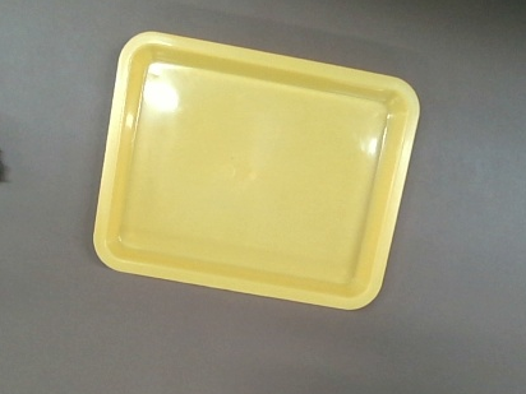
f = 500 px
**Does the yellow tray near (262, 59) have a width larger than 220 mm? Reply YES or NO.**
YES.

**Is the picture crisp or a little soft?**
A little soft

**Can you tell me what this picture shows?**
An empty yellow rectangular tray with rounded corners sits at a slight tilt on a plain grey surface.

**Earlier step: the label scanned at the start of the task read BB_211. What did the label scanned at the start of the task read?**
The label read BB_211.

